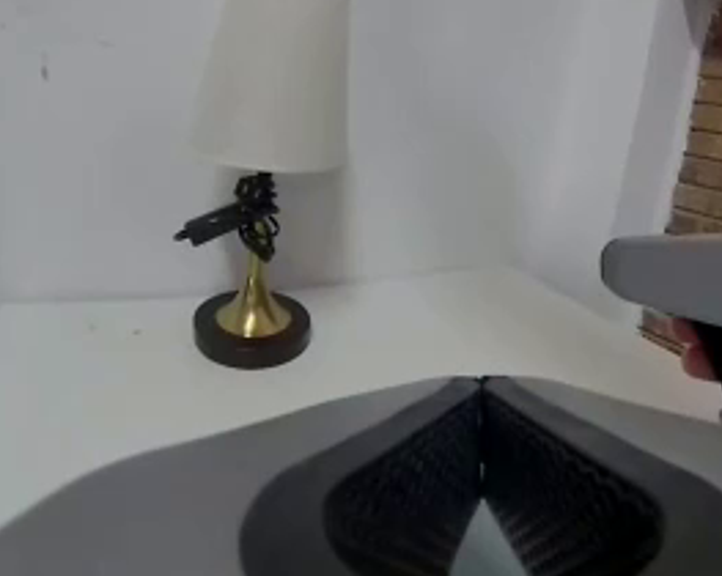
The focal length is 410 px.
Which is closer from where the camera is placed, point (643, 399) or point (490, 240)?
point (643, 399)

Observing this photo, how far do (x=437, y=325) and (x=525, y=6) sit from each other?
574 millimetres

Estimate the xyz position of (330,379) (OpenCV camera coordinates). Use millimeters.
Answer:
(-33, 99, 471)

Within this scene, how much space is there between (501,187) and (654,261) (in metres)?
0.66

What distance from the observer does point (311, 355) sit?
0.51 m

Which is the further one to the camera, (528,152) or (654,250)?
(528,152)

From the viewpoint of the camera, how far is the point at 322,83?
35.5cm

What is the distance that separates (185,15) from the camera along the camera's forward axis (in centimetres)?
41.9

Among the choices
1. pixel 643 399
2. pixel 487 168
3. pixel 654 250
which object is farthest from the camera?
pixel 487 168

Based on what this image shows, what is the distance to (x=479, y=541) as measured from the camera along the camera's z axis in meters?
0.29

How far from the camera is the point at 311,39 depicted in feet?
1.09

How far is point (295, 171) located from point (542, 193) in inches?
24.07

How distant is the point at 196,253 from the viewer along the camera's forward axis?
0.56 m

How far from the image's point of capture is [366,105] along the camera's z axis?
559mm

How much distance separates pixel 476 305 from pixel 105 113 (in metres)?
0.57

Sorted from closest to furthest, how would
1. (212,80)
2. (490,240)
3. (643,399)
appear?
(212,80), (643,399), (490,240)

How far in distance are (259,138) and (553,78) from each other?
0.62 metres

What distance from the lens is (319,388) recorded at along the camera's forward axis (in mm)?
457

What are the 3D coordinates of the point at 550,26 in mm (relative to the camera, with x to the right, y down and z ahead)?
(342, -487, 614)

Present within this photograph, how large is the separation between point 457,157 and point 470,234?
0.512 ft

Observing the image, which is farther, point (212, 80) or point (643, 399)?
point (643, 399)

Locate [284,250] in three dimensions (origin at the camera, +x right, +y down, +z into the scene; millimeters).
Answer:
(-110, -50, 612)

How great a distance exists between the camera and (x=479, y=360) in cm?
52.4
